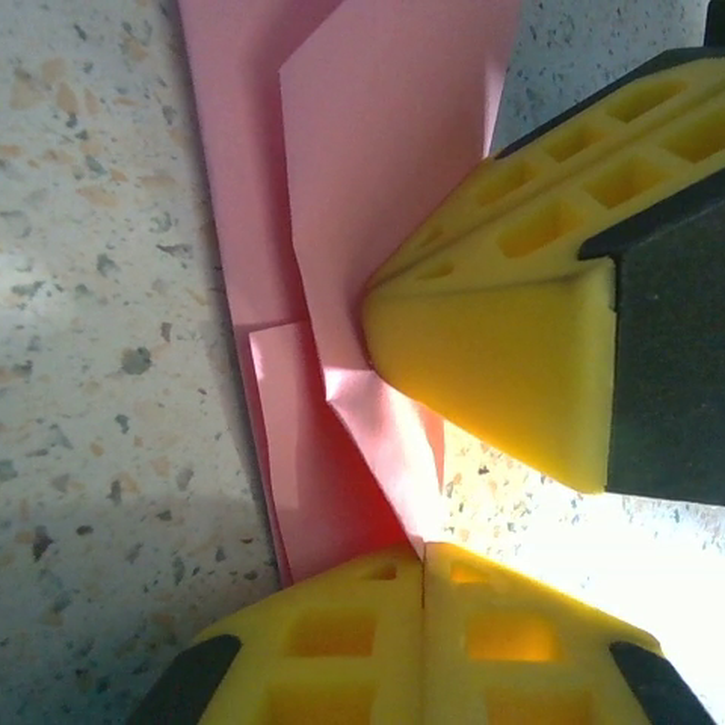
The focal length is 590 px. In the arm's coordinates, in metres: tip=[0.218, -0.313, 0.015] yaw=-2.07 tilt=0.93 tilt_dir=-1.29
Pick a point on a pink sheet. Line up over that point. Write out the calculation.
Pink sheet: pixel (391, 89)
Spot straight below the gripper: (393, 570)
Offset right in the image ~ -0.012 m
Offset up in the image ~ 0.076 m
Image right, in the arm's axes = (cos(yaw), sin(yaw)) = (cos(-2.07), sin(-2.07)) = (-0.479, -0.878)
Image up, in the arm's axes = (-sin(yaw), cos(yaw)) = (0.878, -0.479)
Move = offset right * image right + offset up * image up = -0.012 * (-0.479, -0.878) + 0.076 * (0.878, -0.479) = (0.072, -0.026) m
Goal = tip + move = (0.218, -0.313) + (0.072, -0.026) = (0.290, -0.339) m
Distance to move = sqrt(0.072**2 + (-0.026)**2) = 0.077 m
Lined up before moving (within 0.02 m)? 0.077 >= 0.02, so no
